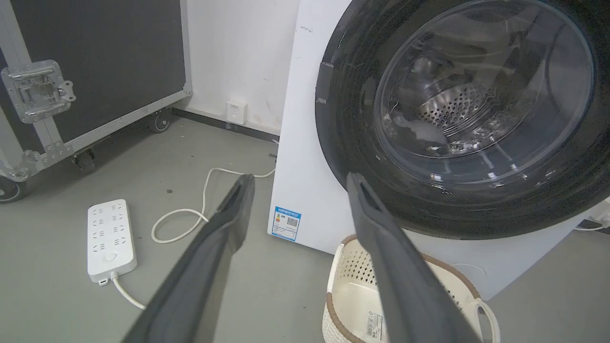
**What's the additional depth of the surface at x=220, y=122 compared with the perforated steel drum near x=452, y=106 (centimetres)? Round it.**
Approximately 77 cm.

**Along the viewing direction, how far away is the surface at x=505, y=48 (centimetres)? Round it.**
Approximately 33 cm.

**Report the point-to-point distance between the perforated steel drum near x=452, y=106 and the surface at x=81, y=244. Answer in centimetres. Round it.**
Approximately 90 cm.

**The surface at x=482, y=175 or the surface at x=251, y=88, farther from camera?**
The surface at x=251, y=88.

**What's the depth of the surface at x=195, y=192 in this frame (centimetres)? Round it.**
Approximately 79 cm.

**Find the distance between the surface at x=363, y=84 and the camera. Answer in centimetres. Round it.**
Approximately 38 cm.

**Distance between the surface at x=363, y=84 and the surface at x=251, y=88 please
Answer in centimetres. Round it.**
Approximately 77 cm.

**What's the distance to the surface at x=81, y=244 from the camera position (centimetres)? Round it.**
Approximately 57 cm.

